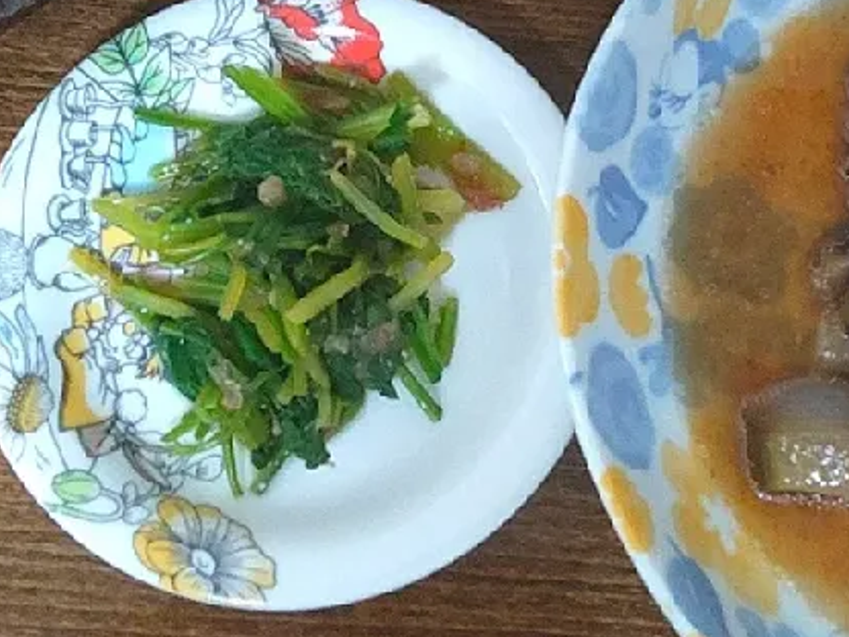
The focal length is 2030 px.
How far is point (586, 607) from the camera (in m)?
0.411
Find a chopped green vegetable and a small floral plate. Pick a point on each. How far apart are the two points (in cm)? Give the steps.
Chopped green vegetable: at (301, 260), depth ≈ 42.7 cm
Small floral plate: at (121, 393), depth ≈ 41.6 cm
Gap in the image plane ≈ 4.4 cm
Depth gap = 42.7 - 41.6 = 1.1 cm
Distance = √(gap in the image plane² + depth gap²) = √(4.4² + 1.1²) = 4.5 cm
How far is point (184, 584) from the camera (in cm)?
39.5
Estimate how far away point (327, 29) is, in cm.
43.8
